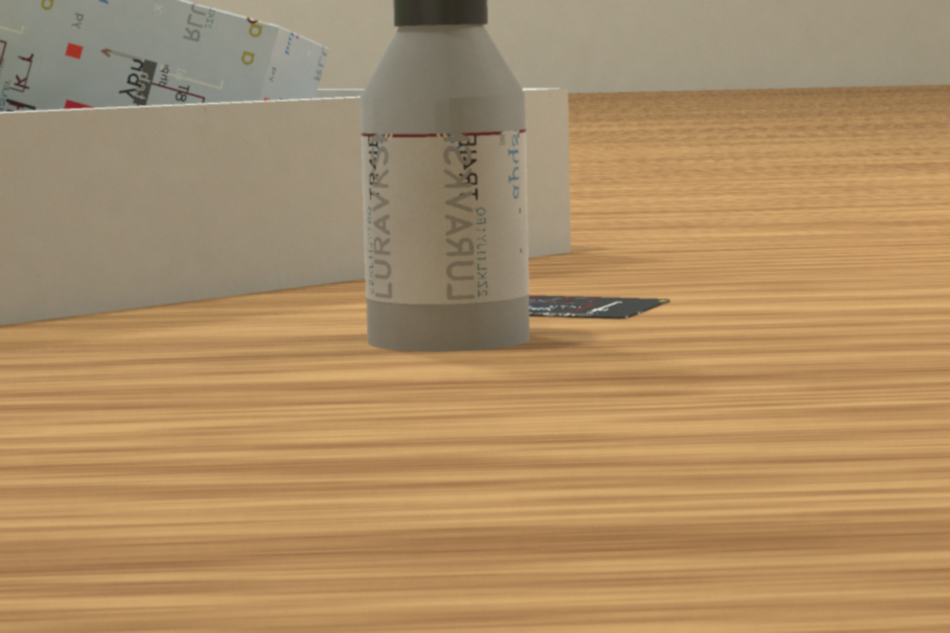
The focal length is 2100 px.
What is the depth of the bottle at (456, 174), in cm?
67.0
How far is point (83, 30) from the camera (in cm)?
90.0
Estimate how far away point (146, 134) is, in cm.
78.9
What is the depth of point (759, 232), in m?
1.044
